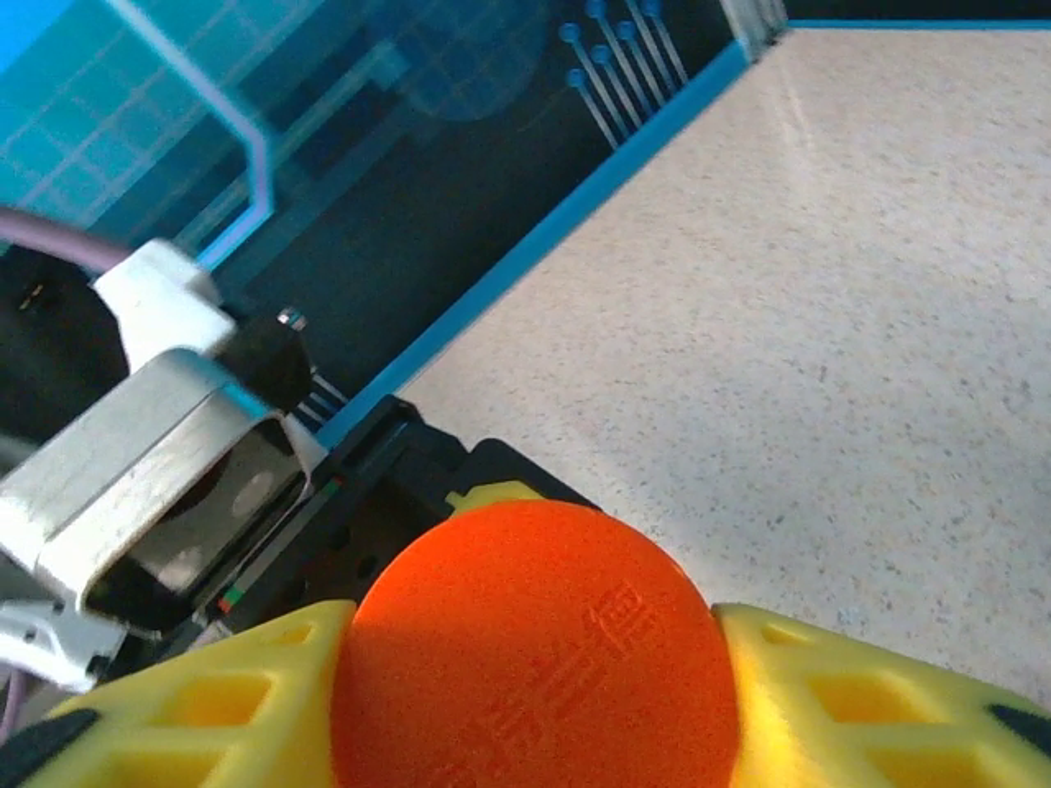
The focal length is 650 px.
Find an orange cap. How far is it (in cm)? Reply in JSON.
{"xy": [534, 647], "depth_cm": 7.8}
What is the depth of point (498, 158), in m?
0.688
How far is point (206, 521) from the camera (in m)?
0.120
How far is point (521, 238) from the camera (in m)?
0.744
